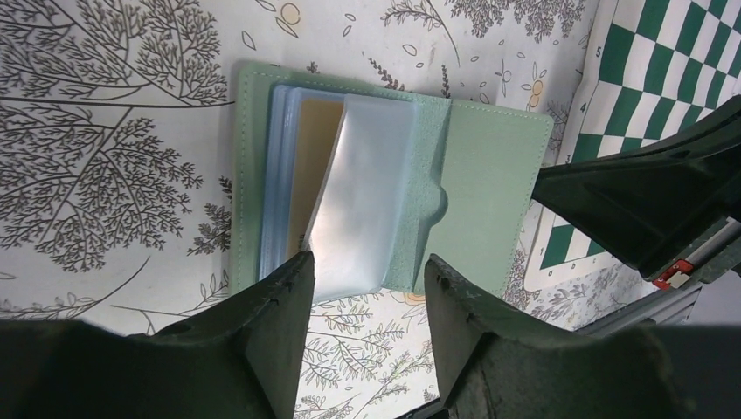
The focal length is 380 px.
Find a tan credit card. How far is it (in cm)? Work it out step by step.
Location: (320, 118)
Endpoints: (305, 231), (322, 99)
Size in the image = √((322 − 305)² + (231 − 99)²) = 133 px
True size ≈ 5.6 cm
Distance from the camera = focal length × true size / size in the image = 380 × 5.6 / 133 = 16.0 cm
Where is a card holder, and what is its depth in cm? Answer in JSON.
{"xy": [477, 143], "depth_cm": 18.5}
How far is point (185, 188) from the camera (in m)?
0.139
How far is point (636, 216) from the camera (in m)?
0.210
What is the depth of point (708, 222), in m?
0.187
